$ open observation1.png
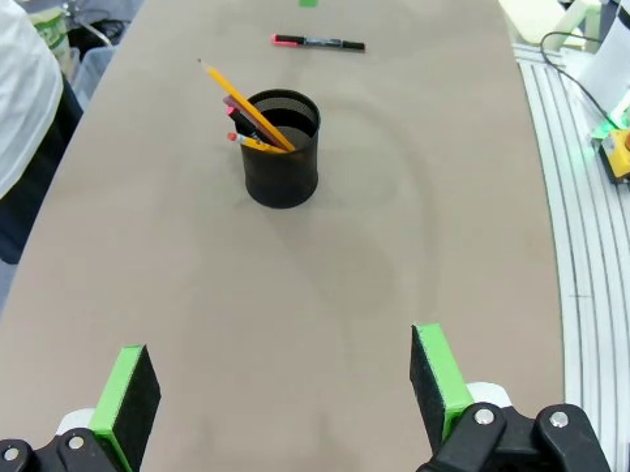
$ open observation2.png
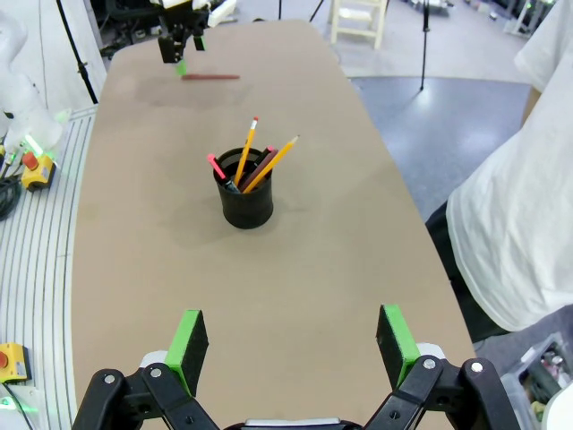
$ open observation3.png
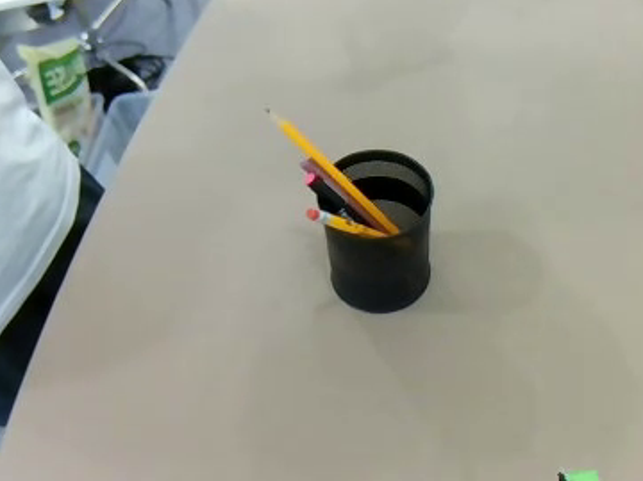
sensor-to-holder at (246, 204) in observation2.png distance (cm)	46
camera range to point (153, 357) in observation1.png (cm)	44
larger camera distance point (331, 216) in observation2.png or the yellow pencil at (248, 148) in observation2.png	point (331, 216) in observation2.png
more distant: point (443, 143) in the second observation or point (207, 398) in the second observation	point (443, 143) in the second observation
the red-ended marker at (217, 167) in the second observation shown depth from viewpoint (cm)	43
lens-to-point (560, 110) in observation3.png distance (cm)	63
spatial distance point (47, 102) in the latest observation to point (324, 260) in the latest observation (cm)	164
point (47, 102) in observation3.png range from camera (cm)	187
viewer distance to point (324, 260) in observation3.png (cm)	55
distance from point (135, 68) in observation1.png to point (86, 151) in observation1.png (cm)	16
